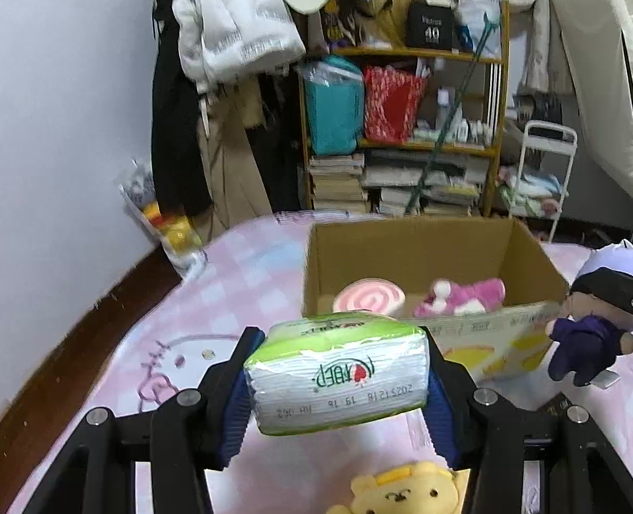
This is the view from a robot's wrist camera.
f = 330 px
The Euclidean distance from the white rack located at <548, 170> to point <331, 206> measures 88.4 centimeters.
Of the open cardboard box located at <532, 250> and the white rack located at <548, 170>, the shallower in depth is the open cardboard box.
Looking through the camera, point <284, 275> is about 46.7 centimeters away.
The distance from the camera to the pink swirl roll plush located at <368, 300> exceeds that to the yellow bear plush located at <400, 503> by 14.0 centimeters.
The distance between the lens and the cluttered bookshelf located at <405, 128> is 100.8 centimeters.
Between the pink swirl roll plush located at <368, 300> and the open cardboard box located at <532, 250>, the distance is 19.0 centimeters.
